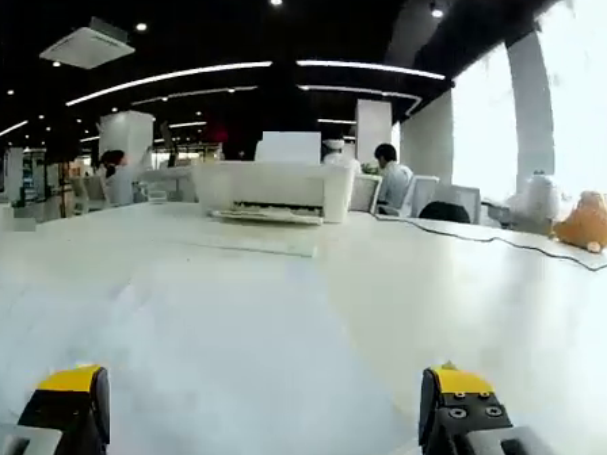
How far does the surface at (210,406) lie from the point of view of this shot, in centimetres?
12.1cm
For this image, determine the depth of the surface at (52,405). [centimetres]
4.9cm
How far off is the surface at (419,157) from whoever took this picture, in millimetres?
5820mm
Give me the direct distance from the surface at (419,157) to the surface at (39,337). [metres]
6.535m
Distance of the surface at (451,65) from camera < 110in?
no
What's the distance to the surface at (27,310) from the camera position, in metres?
0.161m
